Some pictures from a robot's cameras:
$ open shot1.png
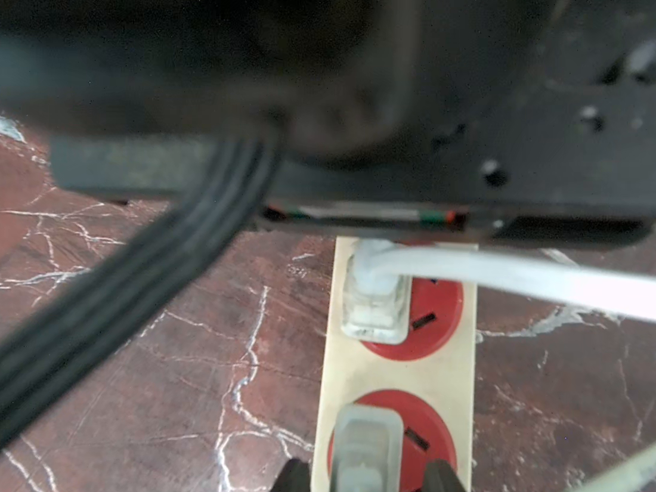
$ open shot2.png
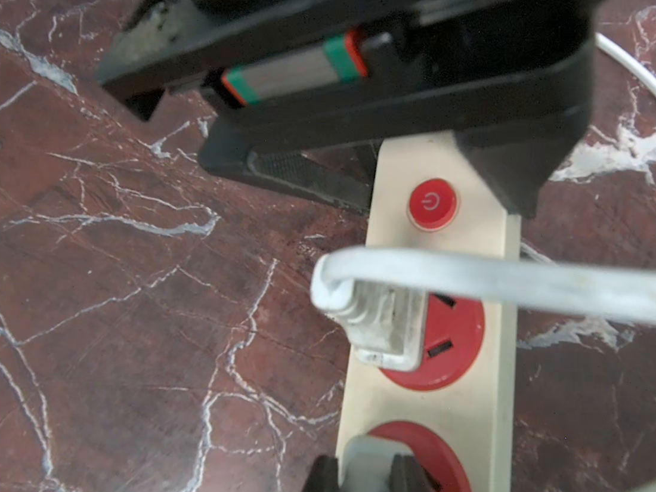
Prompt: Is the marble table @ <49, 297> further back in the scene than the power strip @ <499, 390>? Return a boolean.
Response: True

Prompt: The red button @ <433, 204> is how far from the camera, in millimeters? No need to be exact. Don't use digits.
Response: One hundred twenty-five millimetres

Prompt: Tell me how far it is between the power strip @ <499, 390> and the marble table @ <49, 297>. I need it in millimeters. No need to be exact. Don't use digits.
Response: One hundred seventy-six millimetres

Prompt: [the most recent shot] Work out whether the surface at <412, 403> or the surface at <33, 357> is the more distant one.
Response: The surface at <33, 357>

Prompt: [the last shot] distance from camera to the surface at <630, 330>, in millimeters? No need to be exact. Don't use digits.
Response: One hundred thirty-nine millimetres

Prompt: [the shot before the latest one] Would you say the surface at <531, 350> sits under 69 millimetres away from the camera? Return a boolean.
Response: False

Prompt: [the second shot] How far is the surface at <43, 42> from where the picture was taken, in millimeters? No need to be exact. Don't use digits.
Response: Two hundred seventeen millimetres

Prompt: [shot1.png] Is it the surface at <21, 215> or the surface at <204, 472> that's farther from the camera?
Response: The surface at <21, 215>

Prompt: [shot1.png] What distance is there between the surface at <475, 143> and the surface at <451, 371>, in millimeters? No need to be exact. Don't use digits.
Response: Eighty-six millimetres

